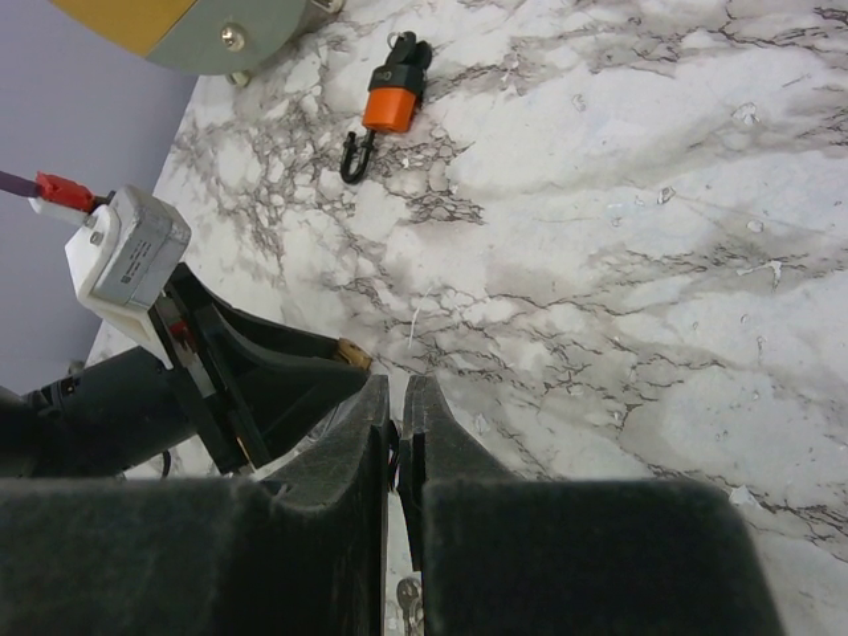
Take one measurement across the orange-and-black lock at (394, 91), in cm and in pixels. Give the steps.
Real size ~ 10.8 cm
Edge pixels: (359, 182), (416, 38)
Apparent size = sqrt((416 - 359)**2 + (182 - 38)**2) = 155 px
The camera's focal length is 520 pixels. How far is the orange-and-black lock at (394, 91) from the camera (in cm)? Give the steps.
Distance = focal length * real size / apparent size = 520 * 10.8 / 155 = 36.2 cm
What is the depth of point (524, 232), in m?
0.29
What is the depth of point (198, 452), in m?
0.47
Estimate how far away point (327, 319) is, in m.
0.38
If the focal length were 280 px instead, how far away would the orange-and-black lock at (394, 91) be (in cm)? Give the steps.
Distance = focal length * real size / apparent size = 280 * 10.8 / 155 = 19.5 cm
